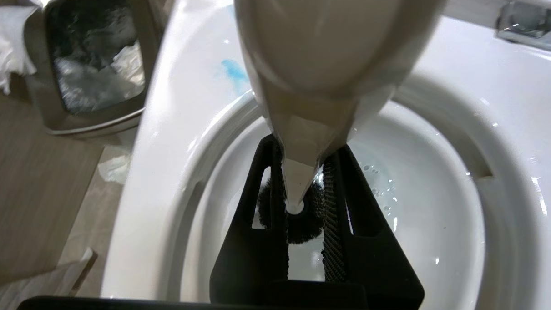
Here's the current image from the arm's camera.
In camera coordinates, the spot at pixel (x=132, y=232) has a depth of 9.0 inches.
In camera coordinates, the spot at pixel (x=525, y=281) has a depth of 9.0 inches.
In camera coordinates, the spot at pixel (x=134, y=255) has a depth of 8.9 inches.
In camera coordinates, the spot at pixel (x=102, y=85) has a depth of 17.0 inches.
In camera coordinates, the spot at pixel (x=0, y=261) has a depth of 20.1 inches.
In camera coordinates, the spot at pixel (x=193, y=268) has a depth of 11.4 inches.
